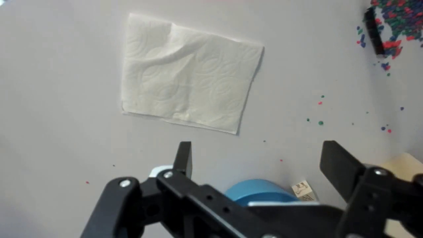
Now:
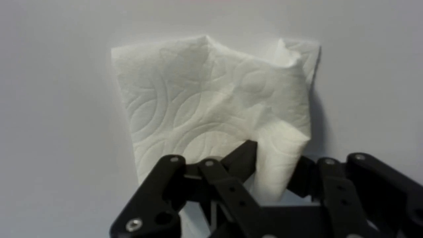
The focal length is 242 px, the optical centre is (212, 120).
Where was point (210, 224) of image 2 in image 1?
on the gripper
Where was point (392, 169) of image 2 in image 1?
on the gripper
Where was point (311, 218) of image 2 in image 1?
on the gripper
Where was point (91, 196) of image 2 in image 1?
[151, 117]
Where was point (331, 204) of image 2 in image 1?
on the gripper
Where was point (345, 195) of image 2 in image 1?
on the gripper
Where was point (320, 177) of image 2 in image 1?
on the gripper
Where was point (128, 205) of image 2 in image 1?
on the gripper
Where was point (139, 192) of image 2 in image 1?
on the gripper
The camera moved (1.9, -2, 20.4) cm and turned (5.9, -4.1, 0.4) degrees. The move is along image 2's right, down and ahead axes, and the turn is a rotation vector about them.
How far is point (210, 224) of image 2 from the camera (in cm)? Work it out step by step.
In image 1: it moves with the camera, so can't triangulate
Estimated depth ≈ 11.2 cm
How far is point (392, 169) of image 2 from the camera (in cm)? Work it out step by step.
In image 1: it moves with the camera, so can't triangulate
Estimated depth ≈ 11.7 cm
